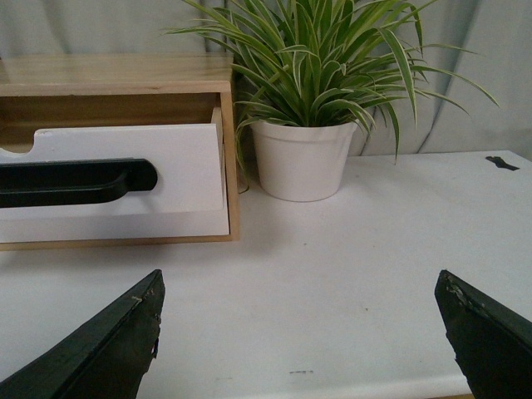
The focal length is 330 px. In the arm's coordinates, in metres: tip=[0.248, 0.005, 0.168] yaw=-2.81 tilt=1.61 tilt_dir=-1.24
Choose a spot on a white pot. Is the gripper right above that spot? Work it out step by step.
White pot: at (301, 158)
Going straight down, the gripper lands: below the picture
Gap right in the picture ≈ 0.038 m
Gap up in the picture ≈ 0.376 m
Picture right, in the arm's axes = (cos(yaw), sin(yaw)) = (cos(-2.81), sin(-2.81)) = (-0.946, -0.326)
Picture up, in the arm's axes = (-sin(yaw), cos(yaw)) = (0.326, -0.946)
Move = gap right · picture right + gap up · picture up = 0.038 · (-0.946, -0.326) + 0.376 · (0.326, -0.946) = (0.087, -0.368) m
Goal = tip + move = (0.248, 0.005) + (0.087, -0.368) = (0.335, -0.363) m
Distance to move = √(0.087² + (-0.368)²) = 0.378 m
Lined up (within 0.02 m)? 0.378 ≥ 0.02, so no
